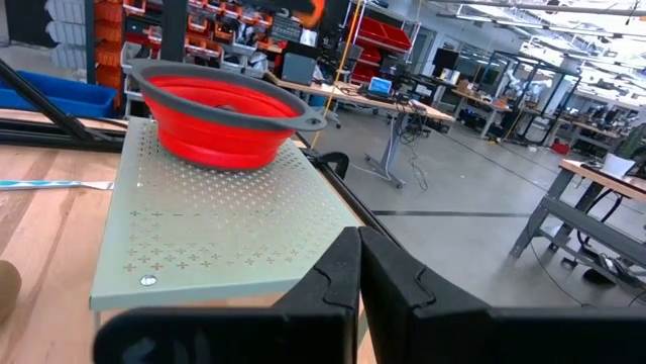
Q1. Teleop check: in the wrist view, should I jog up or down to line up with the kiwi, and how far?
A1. 13.7 cm down

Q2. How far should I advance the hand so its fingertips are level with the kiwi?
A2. 16.0 cm

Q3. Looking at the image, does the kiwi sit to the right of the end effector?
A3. Nope

